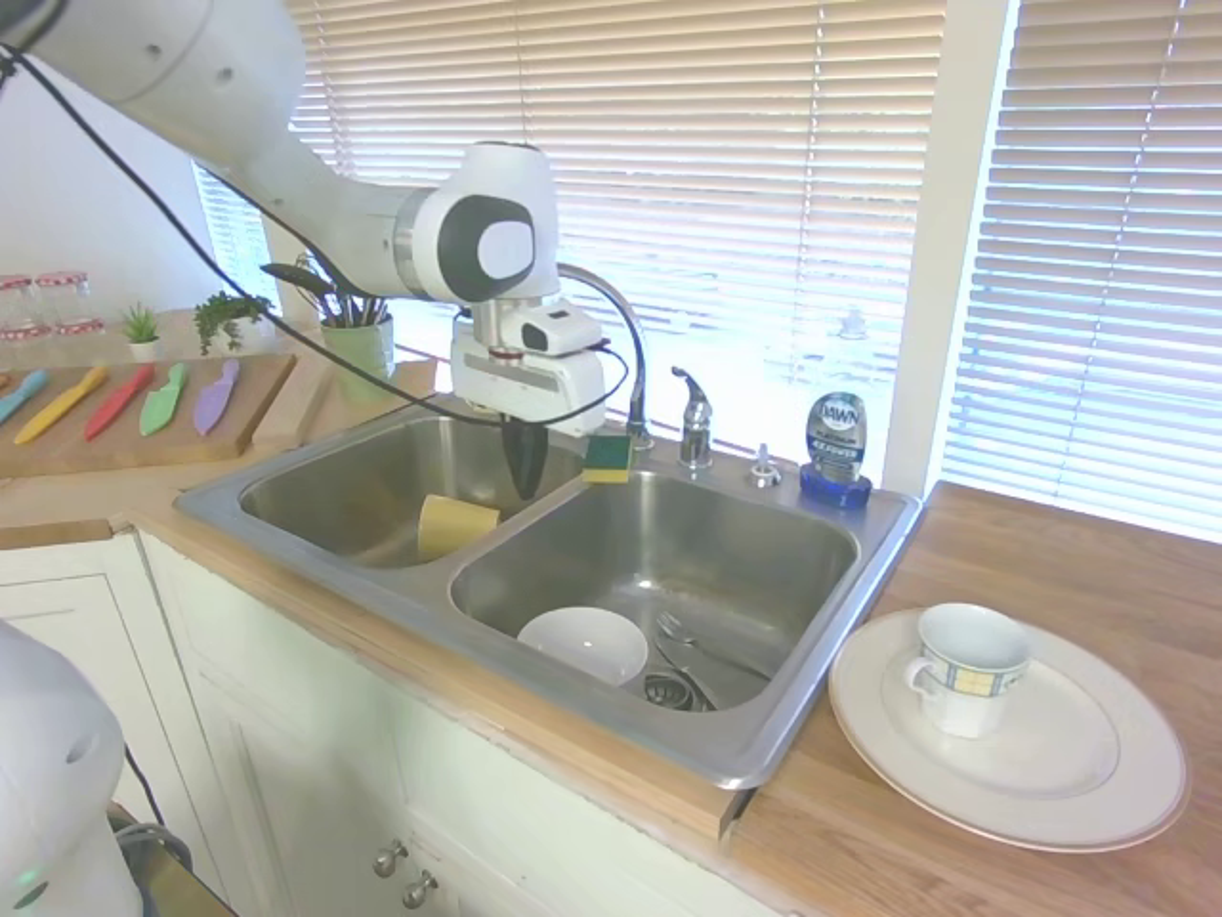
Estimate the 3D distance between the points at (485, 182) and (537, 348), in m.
0.143
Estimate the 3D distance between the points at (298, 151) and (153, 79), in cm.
19.3
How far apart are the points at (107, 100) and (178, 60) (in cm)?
5.1
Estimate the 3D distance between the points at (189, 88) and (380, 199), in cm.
21.9
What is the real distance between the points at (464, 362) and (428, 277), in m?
0.198
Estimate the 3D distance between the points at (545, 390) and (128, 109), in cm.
37.8
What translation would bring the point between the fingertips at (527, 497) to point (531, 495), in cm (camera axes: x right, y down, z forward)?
0.5, -0.2, -0.9
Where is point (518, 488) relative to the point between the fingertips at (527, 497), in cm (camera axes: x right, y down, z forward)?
-0.9, -1.1, -1.1
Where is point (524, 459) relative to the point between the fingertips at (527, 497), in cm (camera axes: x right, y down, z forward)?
0.0, -4.1, -3.4
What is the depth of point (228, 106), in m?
0.407
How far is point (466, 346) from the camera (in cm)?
76.5
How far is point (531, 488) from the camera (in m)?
0.787
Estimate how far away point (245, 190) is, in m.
0.542
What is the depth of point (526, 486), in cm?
78.0
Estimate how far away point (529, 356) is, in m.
0.684
